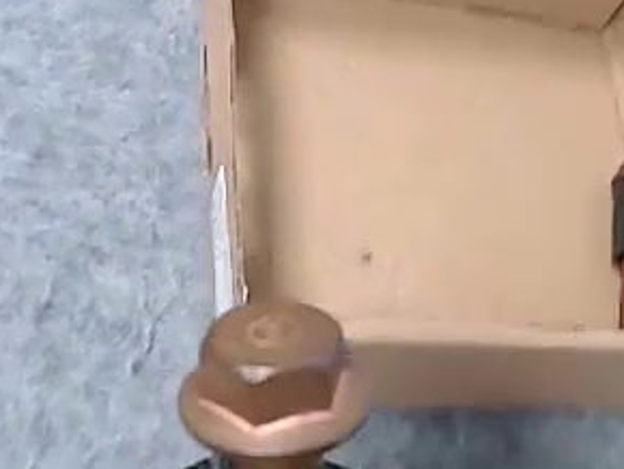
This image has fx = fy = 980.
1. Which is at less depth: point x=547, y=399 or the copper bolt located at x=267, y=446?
Closer: the copper bolt located at x=267, y=446
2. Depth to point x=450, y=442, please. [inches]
13.3 in from the camera.
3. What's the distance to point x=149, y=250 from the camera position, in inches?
Looks like 13.6 in.
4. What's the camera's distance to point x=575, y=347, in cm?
28.4 cm.
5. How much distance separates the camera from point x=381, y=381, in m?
I'd estimate 0.299 m.
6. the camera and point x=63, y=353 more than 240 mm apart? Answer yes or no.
Yes
